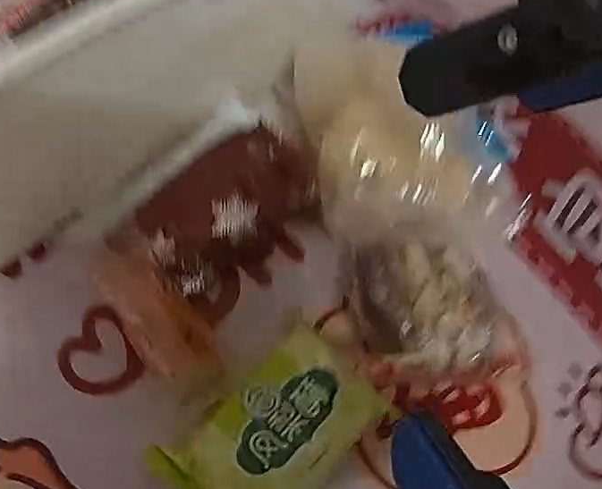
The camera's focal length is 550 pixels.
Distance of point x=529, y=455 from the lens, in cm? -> 18
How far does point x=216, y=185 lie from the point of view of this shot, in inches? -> 7
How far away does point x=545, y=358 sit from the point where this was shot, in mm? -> 198
